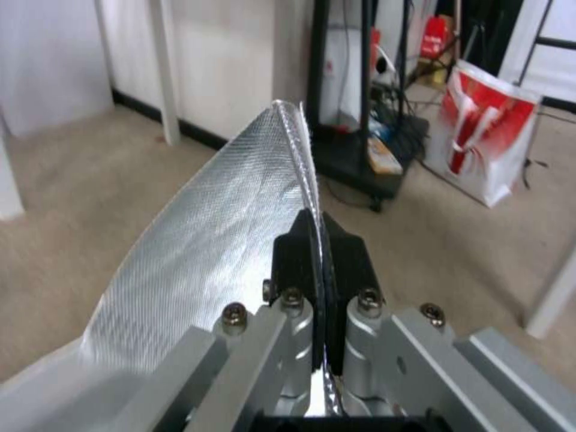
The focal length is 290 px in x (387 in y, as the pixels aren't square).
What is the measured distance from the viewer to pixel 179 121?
1.232 metres

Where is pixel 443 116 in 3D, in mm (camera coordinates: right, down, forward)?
(589, -288, 1112)

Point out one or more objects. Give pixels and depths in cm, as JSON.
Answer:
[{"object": "shopping bag", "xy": [489, 134], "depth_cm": 97.9}]

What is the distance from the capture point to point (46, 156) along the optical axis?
101.0cm

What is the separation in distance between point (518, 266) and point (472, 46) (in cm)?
192.7

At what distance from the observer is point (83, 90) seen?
127.6 centimetres

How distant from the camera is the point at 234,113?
1058mm

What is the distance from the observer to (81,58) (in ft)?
4.051

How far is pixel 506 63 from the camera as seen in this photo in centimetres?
219.5

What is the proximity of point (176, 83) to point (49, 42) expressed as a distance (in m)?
0.492

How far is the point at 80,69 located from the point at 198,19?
636 millimetres

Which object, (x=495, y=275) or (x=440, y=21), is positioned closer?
(x=495, y=275)

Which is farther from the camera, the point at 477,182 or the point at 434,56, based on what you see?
the point at 434,56

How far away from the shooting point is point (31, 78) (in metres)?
1.113

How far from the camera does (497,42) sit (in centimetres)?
214.8

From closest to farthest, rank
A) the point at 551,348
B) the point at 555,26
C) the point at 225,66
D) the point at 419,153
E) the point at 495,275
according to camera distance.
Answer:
the point at 551,348 → the point at 495,275 → the point at 225,66 → the point at 419,153 → the point at 555,26

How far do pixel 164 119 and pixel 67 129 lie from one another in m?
0.395

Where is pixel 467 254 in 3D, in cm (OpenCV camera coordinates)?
(52.2, 8.2, 85.2)
